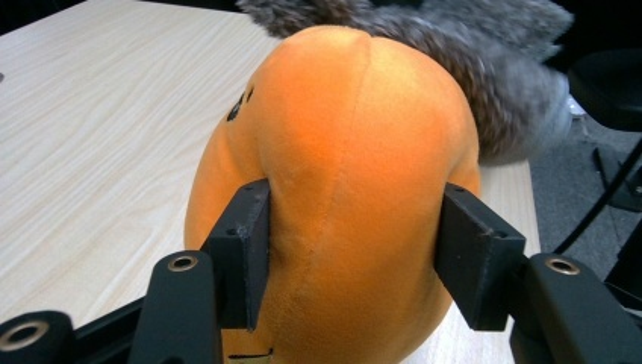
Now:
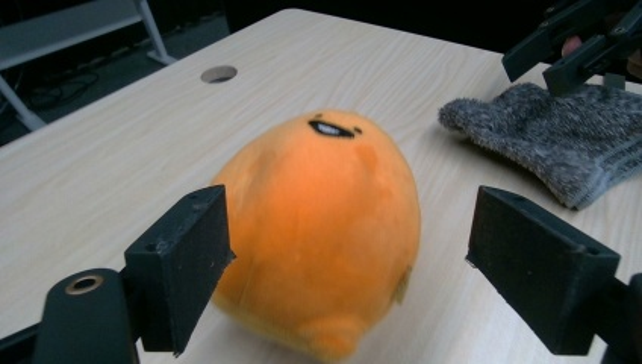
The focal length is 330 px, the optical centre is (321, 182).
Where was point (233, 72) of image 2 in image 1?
[1, 77]
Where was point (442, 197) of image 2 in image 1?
hidden
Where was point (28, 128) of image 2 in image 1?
out of view
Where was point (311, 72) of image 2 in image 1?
[109, 68]
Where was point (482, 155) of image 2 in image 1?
hidden
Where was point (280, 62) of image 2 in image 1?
[71, 61]
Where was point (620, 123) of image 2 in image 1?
hidden
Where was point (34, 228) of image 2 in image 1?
out of view
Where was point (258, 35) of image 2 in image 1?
[48, 30]
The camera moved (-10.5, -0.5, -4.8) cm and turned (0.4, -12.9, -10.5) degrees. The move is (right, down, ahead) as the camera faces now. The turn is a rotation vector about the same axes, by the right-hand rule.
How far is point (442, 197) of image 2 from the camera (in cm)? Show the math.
Match in image 1: hidden, so can't triangulate
Depth ≈ 28.0 cm
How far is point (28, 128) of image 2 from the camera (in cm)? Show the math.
Match in image 1: out of view, so can't triangulate
Depth ≈ 157.9 cm
